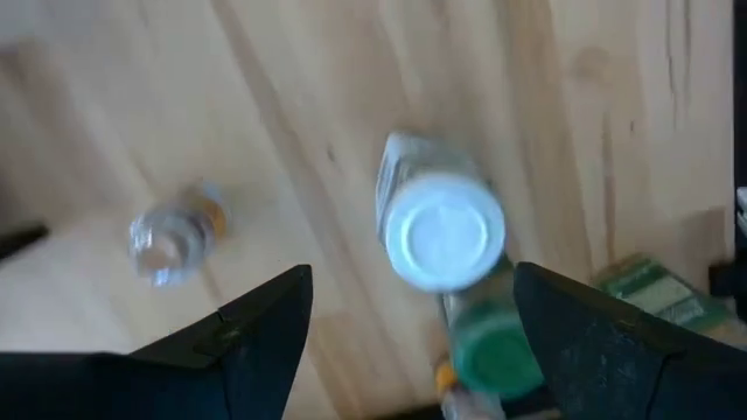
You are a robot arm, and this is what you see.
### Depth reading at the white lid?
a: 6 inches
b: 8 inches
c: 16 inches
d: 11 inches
a

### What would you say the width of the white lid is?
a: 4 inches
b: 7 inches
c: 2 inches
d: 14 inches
c

